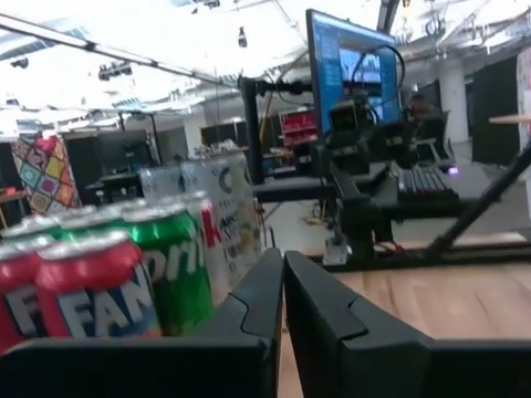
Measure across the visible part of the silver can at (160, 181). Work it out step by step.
Actual size ≈ 4.8 cm
Edge pixels: (142, 185), (181, 178)
Size in pixels = √((181 - 142)² + (185 - 178)²) = 40 px
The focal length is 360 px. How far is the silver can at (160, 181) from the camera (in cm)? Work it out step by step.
Distance = focal length · actual size / size in pixels = 360 · 4.8 / 40 = 43.2 cm
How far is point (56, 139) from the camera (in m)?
4.68
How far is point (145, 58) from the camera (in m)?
4.60
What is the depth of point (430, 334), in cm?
51.2
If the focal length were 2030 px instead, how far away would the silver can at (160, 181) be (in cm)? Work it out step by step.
Distance = focal length · actual size / size in pixels = 2030 · 4.8 / 40 = 243.6 cm
